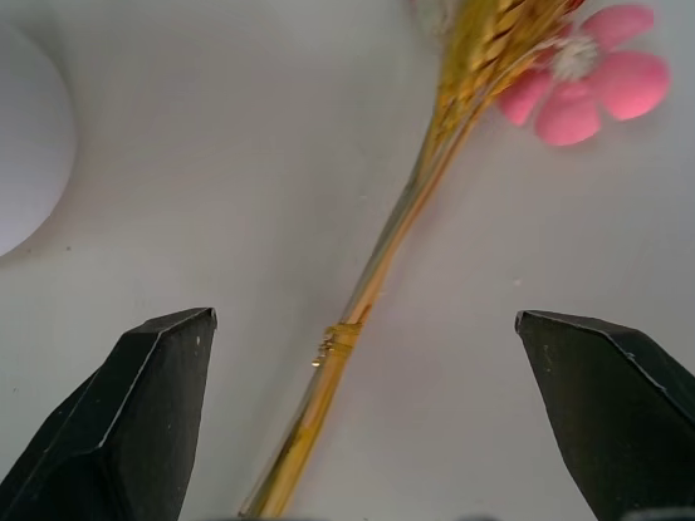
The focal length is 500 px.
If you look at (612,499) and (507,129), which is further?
(507,129)

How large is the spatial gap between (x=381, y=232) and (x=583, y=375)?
0.079m

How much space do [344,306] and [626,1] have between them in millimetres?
142

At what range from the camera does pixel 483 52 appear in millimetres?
142

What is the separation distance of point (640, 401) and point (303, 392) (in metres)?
0.095

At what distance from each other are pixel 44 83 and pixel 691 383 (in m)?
0.167

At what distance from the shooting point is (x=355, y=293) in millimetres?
142

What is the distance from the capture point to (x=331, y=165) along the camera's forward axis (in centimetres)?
15.9

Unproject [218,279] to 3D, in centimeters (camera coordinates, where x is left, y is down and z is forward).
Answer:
(4.0, 0.6, 15.2)

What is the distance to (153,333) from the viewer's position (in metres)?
0.075

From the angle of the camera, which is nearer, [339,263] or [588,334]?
[588,334]

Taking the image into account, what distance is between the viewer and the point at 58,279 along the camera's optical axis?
0.151 meters

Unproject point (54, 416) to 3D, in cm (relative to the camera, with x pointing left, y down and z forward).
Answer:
(3.7, 2.0, 6.0)

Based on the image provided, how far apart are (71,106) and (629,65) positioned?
0.166 meters

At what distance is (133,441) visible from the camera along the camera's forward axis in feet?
0.203

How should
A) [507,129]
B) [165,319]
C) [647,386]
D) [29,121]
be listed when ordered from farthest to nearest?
[507,129]
[29,121]
[165,319]
[647,386]

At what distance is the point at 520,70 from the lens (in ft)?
0.485

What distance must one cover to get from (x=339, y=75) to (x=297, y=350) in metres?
0.090

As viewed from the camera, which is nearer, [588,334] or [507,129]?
[588,334]

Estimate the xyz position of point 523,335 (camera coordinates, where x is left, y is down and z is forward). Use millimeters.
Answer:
(-37, 16, 107)

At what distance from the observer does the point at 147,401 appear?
66mm

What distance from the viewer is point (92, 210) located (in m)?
0.154

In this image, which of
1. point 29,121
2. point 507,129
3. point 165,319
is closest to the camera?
point 165,319
